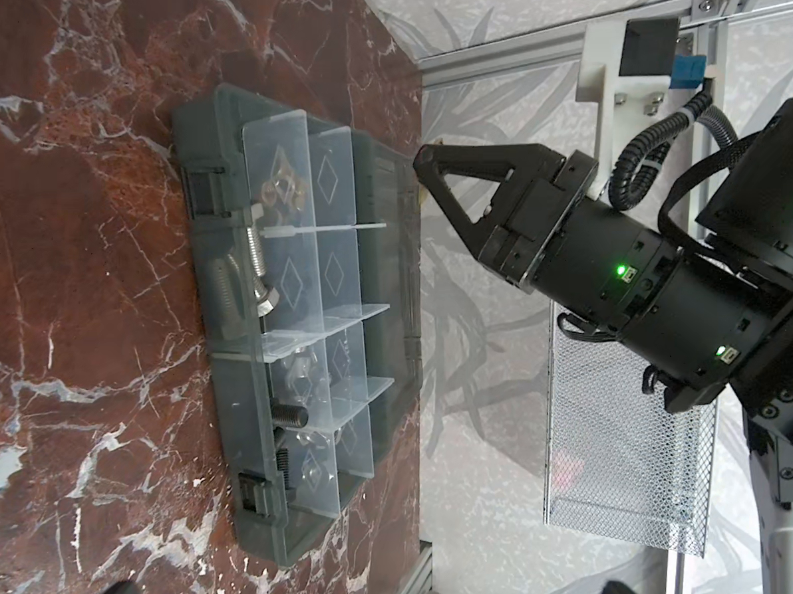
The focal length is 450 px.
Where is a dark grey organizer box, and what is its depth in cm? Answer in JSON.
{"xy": [338, 244], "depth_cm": 37.8}
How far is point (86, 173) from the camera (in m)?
0.228
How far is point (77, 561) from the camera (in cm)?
23.3
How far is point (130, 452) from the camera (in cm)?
25.7
